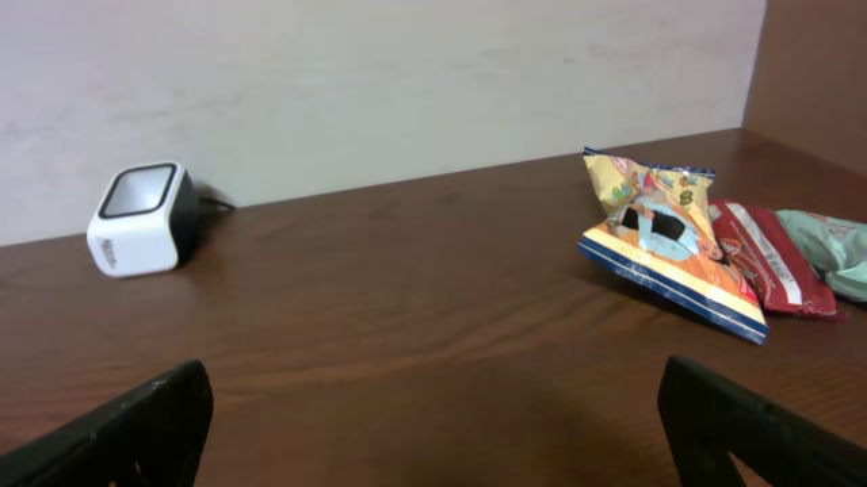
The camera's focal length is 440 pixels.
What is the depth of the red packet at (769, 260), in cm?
36.8
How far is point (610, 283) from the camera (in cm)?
38.1
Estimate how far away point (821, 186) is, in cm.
48.0
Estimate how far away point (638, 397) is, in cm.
28.1
